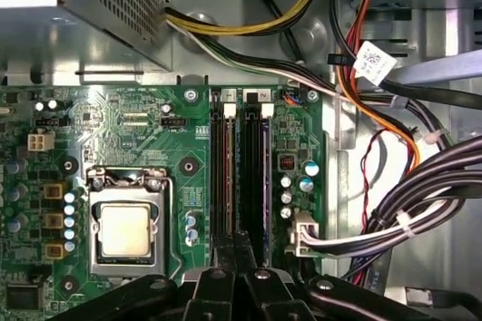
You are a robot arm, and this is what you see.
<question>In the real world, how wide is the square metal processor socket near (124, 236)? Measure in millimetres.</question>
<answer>30 mm</answer>
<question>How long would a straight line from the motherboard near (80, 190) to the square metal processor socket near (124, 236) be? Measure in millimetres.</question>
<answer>39 mm</answer>
